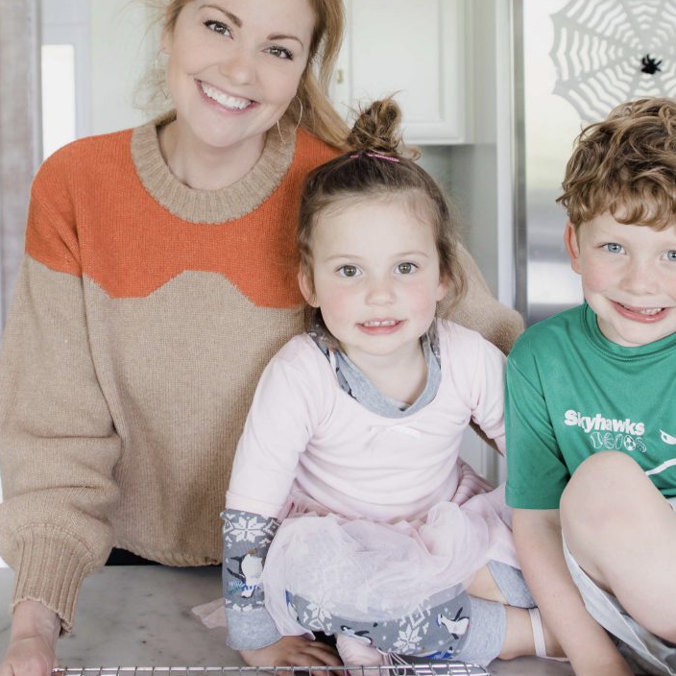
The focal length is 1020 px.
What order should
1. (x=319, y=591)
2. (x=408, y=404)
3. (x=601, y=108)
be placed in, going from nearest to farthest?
1. (x=319, y=591)
2. (x=408, y=404)
3. (x=601, y=108)

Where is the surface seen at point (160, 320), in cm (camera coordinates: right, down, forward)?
(-24, -2, 141)

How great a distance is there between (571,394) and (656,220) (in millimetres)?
228

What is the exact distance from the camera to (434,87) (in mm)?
2711

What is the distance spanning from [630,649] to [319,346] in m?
0.51

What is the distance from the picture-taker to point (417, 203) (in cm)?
126

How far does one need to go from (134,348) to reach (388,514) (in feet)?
1.39

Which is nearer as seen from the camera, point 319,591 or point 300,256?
point 319,591

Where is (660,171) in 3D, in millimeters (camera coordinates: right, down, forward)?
(352, -182, 1102)

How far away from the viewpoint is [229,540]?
3.85 feet

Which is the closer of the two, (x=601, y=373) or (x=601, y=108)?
(x=601, y=373)

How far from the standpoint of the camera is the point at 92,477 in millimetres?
1327

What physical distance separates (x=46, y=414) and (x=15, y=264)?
5.73 ft

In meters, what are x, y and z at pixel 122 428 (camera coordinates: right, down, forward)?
(-0.30, 0.13, 1.43)

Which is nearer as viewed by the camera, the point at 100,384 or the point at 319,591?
the point at 319,591

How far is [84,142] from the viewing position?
147 centimetres

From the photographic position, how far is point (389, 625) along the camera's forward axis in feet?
3.58

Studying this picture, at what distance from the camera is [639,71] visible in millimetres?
2415

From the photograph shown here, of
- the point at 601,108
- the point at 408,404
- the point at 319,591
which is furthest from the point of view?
the point at 601,108

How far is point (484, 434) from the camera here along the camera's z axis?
1.39 m

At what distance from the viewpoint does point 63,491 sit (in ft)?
4.20

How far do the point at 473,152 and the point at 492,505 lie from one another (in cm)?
169

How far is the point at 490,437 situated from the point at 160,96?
0.75m
